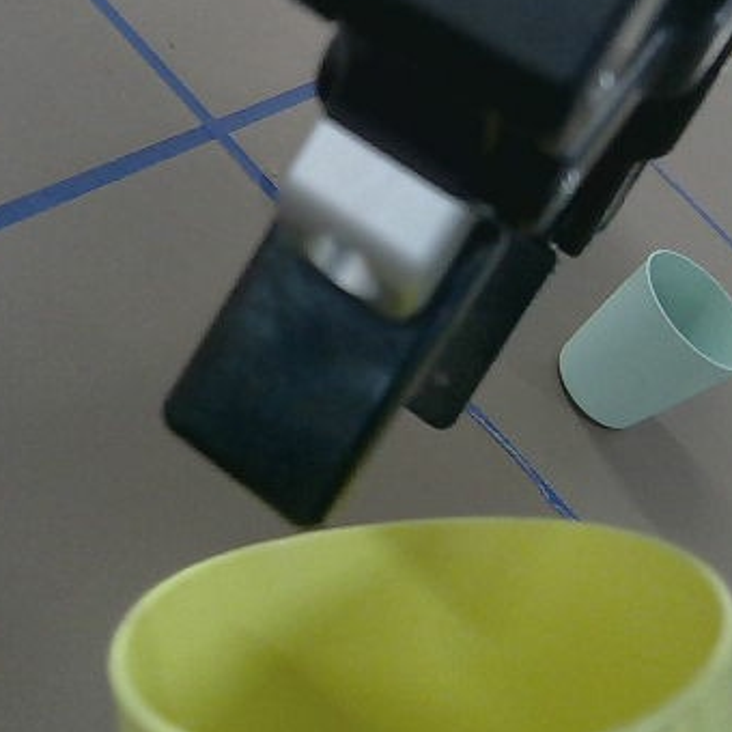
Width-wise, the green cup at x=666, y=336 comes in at 7 cm.
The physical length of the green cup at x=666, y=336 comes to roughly 10 cm.
